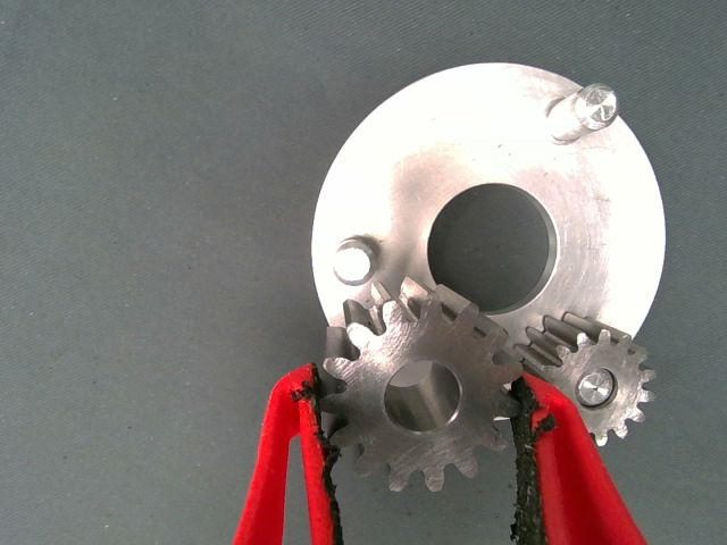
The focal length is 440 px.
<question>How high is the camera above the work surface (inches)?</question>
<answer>6.6 inches</answer>
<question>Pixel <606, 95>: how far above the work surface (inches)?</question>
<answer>1.2 inches</answer>
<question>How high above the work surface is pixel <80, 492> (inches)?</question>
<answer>0.0 inches</answer>
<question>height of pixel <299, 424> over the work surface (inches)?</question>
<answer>3.6 inches</answer>
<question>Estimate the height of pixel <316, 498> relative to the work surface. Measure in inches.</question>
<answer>4.1 inches</answer>
